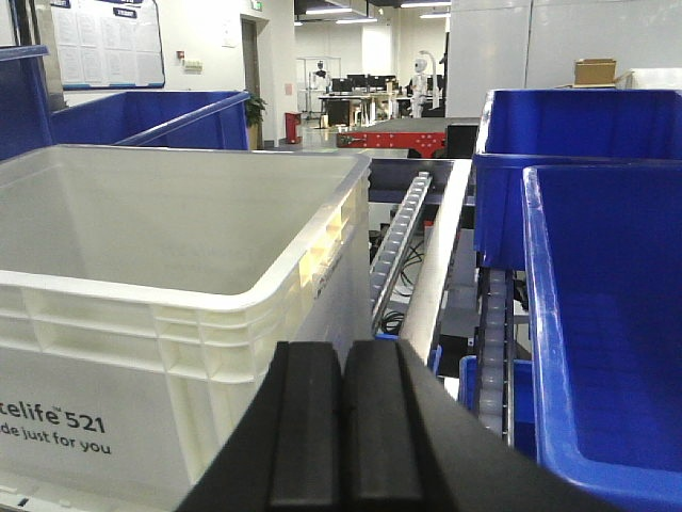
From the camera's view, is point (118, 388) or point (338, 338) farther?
point (338, 338)

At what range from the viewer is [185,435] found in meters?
0.324

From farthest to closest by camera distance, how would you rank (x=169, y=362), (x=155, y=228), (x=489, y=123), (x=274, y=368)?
(x=489, y=123) → (x=155, y=228) → (x=169, y=362) → (x=274, y=368)

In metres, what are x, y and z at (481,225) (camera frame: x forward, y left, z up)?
(0.760, -0.204, 0.022)

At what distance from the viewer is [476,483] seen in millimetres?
70

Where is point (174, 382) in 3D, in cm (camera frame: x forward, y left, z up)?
(30.7, 9.6, -8.2)

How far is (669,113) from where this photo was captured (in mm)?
957

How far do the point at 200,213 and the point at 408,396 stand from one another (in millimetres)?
543

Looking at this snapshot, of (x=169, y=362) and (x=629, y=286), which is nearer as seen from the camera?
(x=169, y=362)

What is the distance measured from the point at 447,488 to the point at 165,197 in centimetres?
59.1

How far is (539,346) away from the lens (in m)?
0.339

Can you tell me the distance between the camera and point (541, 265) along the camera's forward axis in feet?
1.430

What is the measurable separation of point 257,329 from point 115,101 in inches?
40.50

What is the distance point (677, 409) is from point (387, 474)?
1.776ft

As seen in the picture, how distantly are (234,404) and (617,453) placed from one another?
0.350 meters

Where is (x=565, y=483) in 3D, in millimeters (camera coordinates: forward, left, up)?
(71, -30, -33)

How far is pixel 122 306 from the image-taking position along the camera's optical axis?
0.287 m

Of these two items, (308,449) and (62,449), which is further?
(62,449)

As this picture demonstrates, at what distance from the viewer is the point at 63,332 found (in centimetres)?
31.1

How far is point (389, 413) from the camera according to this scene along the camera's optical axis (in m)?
0.093

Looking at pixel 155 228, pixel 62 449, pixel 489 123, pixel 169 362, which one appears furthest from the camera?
pixel 489 123

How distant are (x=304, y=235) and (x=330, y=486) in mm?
287

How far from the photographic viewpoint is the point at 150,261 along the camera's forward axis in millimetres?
648
